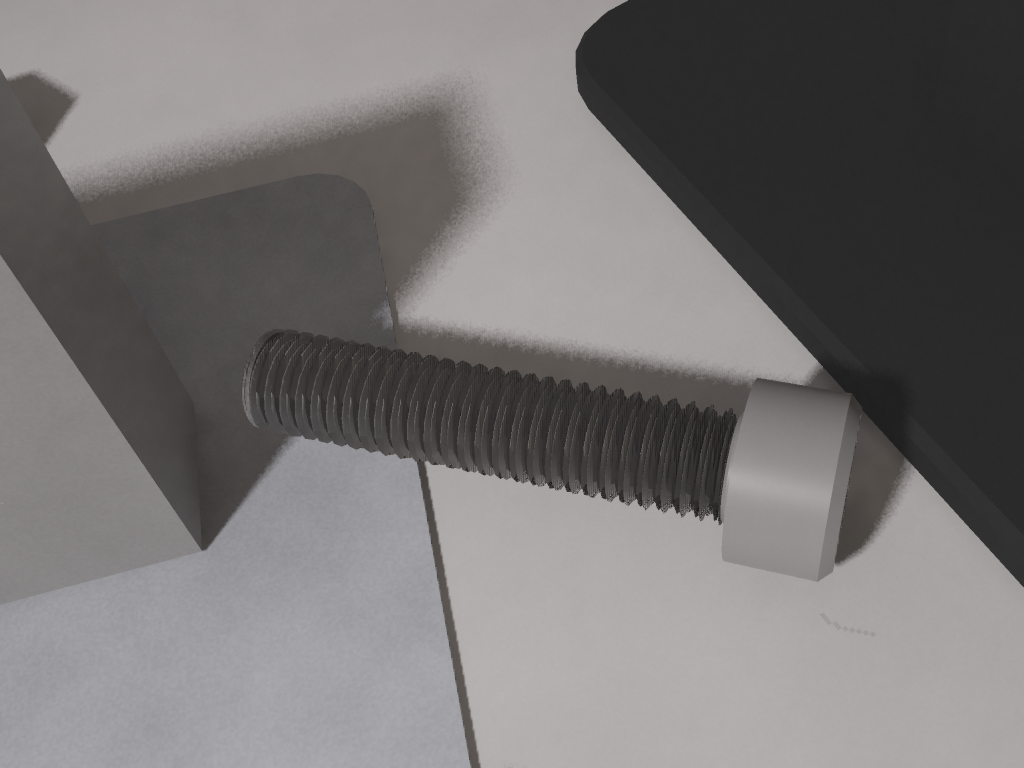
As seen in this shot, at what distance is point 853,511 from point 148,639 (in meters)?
0.127

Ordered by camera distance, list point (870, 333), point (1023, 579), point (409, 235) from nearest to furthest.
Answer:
point (1023, 579)
point (870, 333)
point (409, 235)

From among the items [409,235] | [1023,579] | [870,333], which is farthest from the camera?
[409,235]

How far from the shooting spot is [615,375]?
228mm

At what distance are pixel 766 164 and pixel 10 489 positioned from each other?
0.163 metres

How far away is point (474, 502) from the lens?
214mm

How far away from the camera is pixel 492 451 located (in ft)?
0.637

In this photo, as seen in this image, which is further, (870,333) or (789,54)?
(789,54)

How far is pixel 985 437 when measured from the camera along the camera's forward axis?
0.196 meters

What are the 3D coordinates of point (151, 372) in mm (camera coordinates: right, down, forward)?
(-66, -2, 210)

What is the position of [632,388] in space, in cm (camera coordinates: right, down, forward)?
(2.4, 0.1, 22.6)

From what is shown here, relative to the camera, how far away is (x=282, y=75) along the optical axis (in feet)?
1.011

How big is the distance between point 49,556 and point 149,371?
0.122 feet

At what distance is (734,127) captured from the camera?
0.836 ft

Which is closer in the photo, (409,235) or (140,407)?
(140,407)

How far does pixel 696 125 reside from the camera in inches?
10.12

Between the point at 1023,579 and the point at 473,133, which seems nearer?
the point at 1023,579

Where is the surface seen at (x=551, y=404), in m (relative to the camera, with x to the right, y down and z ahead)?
(0.007, 0.003, 0.192)

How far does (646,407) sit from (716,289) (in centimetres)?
5.7

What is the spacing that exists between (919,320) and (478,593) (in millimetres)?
97

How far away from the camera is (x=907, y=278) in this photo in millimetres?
221

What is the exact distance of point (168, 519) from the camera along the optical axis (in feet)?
0.665

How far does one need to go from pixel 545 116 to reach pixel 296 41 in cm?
8.2
